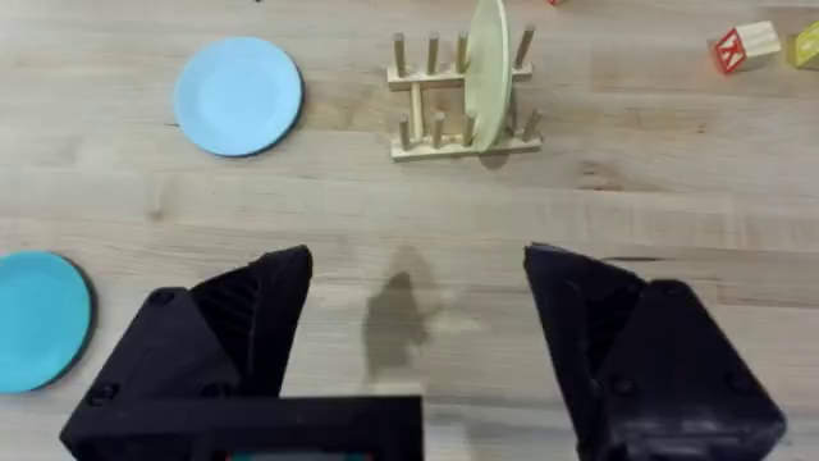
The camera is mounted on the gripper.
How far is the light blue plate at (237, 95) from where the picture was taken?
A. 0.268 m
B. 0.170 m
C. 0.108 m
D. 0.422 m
D
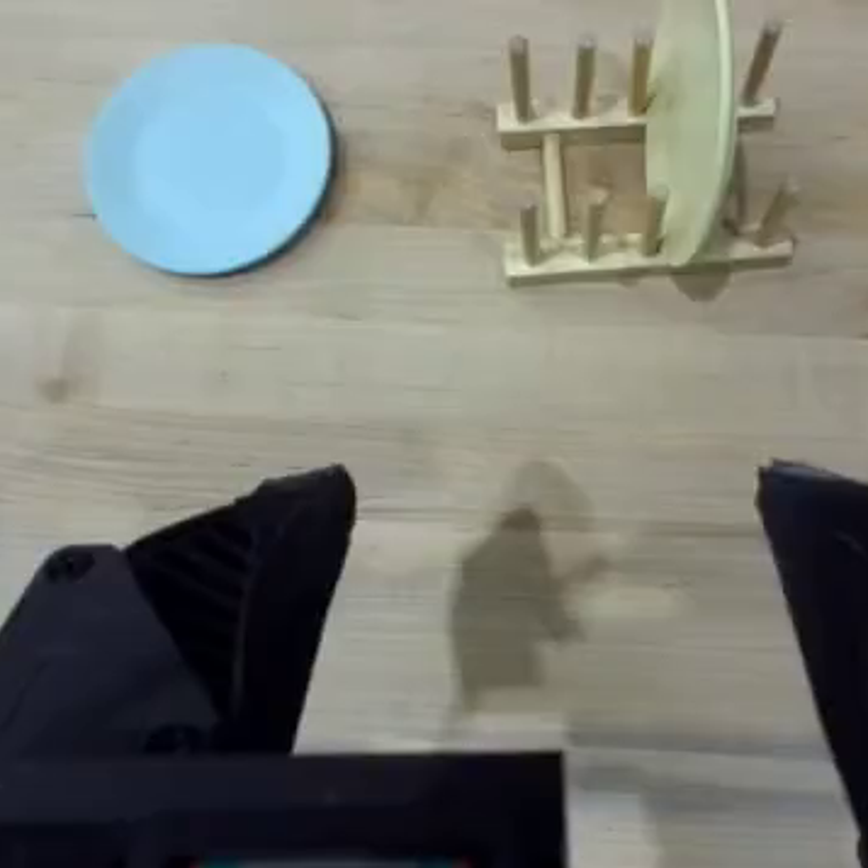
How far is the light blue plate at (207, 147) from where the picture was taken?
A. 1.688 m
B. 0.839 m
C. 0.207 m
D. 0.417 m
D
